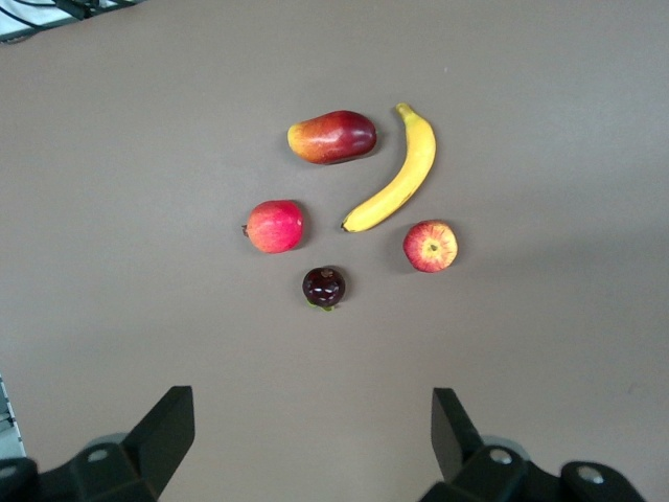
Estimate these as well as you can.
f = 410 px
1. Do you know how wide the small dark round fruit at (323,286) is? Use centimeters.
about 6.1 centimeters
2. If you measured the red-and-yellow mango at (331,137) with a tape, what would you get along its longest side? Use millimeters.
about 116 millimeters
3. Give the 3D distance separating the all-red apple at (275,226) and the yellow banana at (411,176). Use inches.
about 7.7 inches
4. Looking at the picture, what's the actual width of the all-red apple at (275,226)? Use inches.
about 3.2 inches
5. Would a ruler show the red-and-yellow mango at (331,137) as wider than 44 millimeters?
yep
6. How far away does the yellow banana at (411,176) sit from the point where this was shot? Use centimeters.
about 54.3 centimeters
